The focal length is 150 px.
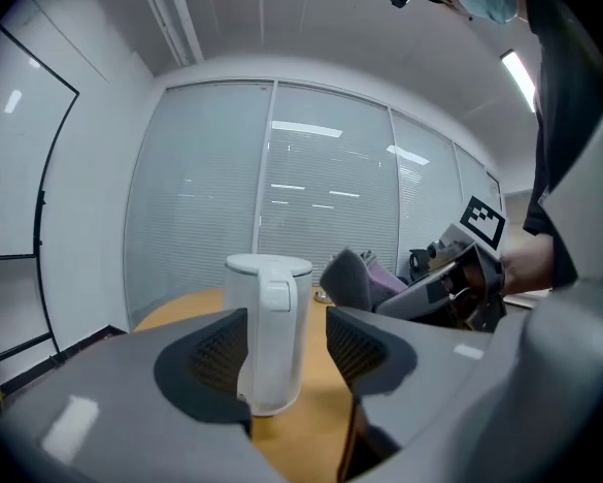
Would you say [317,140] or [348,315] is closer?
[348,315]

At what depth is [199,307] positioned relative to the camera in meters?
0.535

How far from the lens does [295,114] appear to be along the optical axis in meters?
0.997

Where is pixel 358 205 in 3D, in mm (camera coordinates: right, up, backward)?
(418, 260, -1094)

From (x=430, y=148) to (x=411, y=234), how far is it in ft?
3.363

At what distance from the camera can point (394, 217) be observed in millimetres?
1151

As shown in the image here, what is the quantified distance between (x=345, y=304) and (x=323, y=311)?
0.530 meters

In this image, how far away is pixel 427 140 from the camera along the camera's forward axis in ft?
4.017

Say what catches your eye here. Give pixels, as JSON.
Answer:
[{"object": "kettle", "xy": [267, 324]}]

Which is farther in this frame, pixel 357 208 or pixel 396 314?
pixel 357 208

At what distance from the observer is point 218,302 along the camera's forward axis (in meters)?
0.601

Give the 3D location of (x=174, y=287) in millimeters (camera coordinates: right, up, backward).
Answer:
(-876, -329, -878)

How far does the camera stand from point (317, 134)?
103.0cm

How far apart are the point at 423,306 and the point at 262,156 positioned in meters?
1.132

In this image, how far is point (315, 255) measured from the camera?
1.050 metres

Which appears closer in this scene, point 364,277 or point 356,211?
point 364,277

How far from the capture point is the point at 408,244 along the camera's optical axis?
117.9 cm

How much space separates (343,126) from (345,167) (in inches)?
15.00
